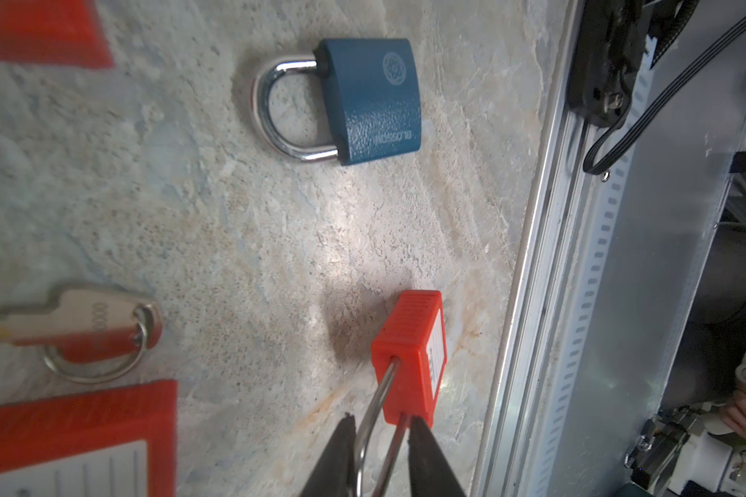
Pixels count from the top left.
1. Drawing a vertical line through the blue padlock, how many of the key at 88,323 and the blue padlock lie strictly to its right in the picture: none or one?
None
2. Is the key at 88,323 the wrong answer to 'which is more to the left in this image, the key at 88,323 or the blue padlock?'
No
